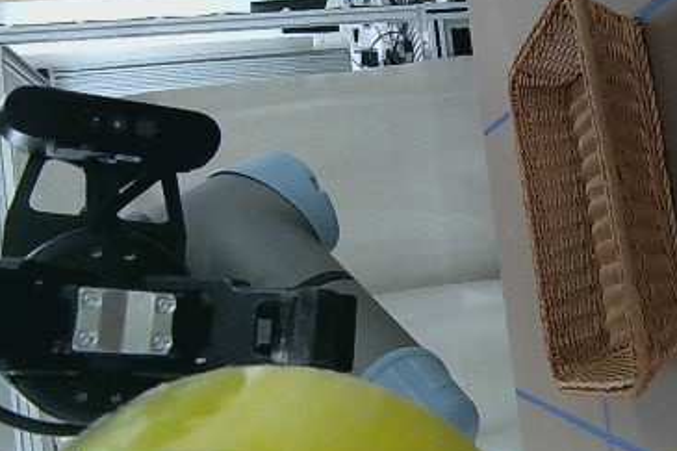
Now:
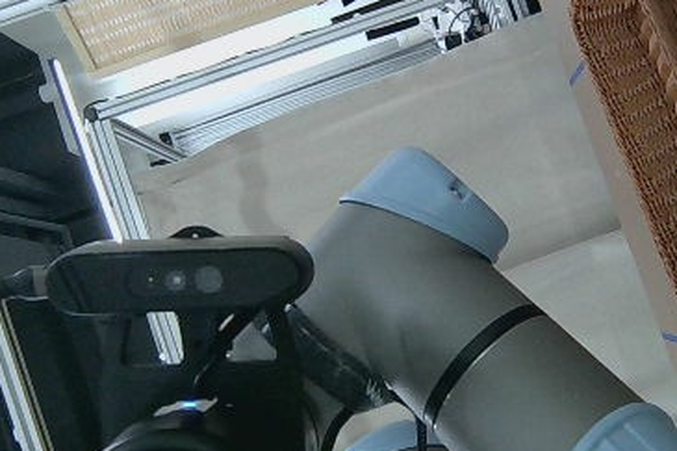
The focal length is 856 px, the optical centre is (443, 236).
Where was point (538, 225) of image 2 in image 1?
[416, 258]
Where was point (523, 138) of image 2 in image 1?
[421, 170]
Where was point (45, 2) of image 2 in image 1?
out of view
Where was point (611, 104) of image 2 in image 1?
[527, 168]
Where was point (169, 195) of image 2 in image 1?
hidden
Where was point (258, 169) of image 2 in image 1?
hidden
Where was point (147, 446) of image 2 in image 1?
moved
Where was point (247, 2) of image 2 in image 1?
out of view
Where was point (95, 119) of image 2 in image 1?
out of view
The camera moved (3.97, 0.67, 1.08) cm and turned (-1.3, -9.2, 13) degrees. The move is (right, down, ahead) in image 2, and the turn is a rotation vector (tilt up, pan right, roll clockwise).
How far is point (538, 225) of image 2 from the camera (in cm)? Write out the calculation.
Same point in image 1: (416, 258)
Lens distortion: small
With the camera's turn undone = (416, 258) rotated by (1.3, 9.2, -13) degrees = (556, 229)
Disparity in x = 556 - 538 = 18 px
Pixels from centre = 556 - 443 = 113 px
Depth = (focal length · move right - pixels from centre · move ahead) / disparity = (856 · 3.97 - 113 · 1.08) / 18 = (3398.32 - 122.04) / 18 = 3276.28 / 18 = 182.0 cm
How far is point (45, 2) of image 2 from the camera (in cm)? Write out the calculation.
Same point in image 1: out of view, so can't triangulate
Depth ≈ 123.7 cm
